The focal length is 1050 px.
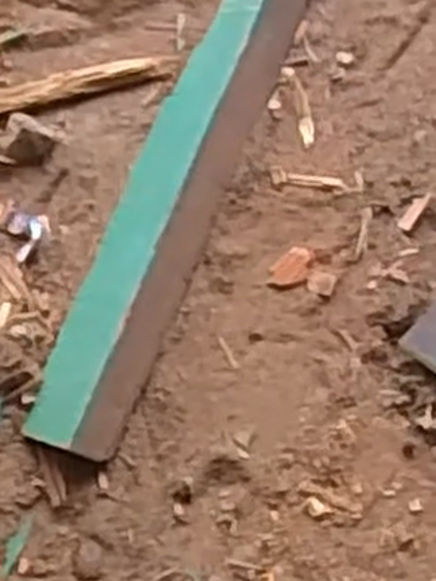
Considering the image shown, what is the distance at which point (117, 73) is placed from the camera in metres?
0.681

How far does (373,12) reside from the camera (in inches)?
26.76

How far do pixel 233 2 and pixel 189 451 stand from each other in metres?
0.285

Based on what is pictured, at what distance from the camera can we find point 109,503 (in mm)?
608

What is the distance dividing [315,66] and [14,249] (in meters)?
0.222

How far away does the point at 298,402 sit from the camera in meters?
0.610

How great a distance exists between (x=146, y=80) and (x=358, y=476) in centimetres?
28.5

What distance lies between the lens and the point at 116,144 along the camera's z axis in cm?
67.5

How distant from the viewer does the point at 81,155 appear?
674mm

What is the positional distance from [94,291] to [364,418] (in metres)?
0.176

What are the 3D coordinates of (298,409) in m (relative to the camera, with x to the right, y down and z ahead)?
(0.047, 0.070, 0.609)

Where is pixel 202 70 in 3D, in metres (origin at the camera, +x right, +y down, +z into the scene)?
(-0.009, -0.136, 0.659)

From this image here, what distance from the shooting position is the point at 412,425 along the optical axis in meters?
0.593

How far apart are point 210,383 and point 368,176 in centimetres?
16.0

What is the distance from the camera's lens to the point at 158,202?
0.630 metres

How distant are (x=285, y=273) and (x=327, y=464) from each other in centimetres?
11.9

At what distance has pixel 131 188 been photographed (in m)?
0.653

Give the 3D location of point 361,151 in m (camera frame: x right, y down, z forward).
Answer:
(0.089, -0.086, 0.650)
